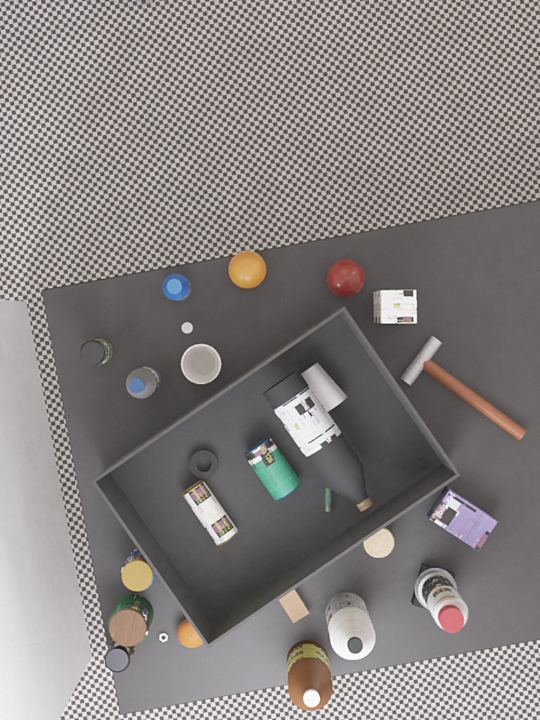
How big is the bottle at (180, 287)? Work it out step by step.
True span ≈ 5.7 cm
Endpoints: (162, 287), (190, 287)
Span in pixels = 190 - 162 = 28 px
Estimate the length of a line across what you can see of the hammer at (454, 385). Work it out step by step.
True span ≈ 27.6 cm
Endpoints: (416, 357), (523, 435)
Span in pixels = √((523 - 416)² + (435 - 357)²) = 132 px
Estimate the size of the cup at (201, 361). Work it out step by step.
True span ≈ 8.1 cm
Endpoints: (201, 344), (201, 383)
Span in pixels = 383 - 344 = 39 px
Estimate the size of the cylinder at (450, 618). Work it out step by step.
True span ≈ 5.2 cm
Endpoints: (443, 607), (458, 630)
Span in pixels = √((458 - 443)² + (630 - 607)²) = 27 px
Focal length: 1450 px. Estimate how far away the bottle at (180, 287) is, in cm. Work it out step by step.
Depth = focal length · true span / span in pixels = 1450 · 5.7 / 28 = 295.2 cm
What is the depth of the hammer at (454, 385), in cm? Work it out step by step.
Depth = focal length · true span / span in pixels = 1450 · 27.6 / 132 = 303.2 cm
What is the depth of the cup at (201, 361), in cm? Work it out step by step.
Depth = focal length · true span / span in pixels = 1450 · 8.1 / 39 = 301.2 cm
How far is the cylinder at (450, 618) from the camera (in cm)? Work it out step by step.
Depth = focal length · true span / span in pixels = 1450 · 5.2 / 27 = 279.3 cm
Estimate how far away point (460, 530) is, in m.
2.987
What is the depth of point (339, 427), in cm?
304.3
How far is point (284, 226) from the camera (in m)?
3.722
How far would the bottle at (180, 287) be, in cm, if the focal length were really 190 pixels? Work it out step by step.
Depth = focal length · true span / span in pixels = 190 · 5.7 / 28 = 38.7 cm
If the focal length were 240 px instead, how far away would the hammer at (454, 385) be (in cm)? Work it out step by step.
Depth = focal length · true span / span in pixels = 240 · 27.6 / 132 = 50.2 cm
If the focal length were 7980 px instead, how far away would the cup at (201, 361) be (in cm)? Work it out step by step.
Depth = focal length · true span / span in pixels = 7980 · 8.1 / 39 = 1657.4 cm
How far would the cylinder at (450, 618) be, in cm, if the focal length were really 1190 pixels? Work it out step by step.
Depth = focal length · true span / span in pixels = 1190 · 5.2 / 27 = 229.2 cm
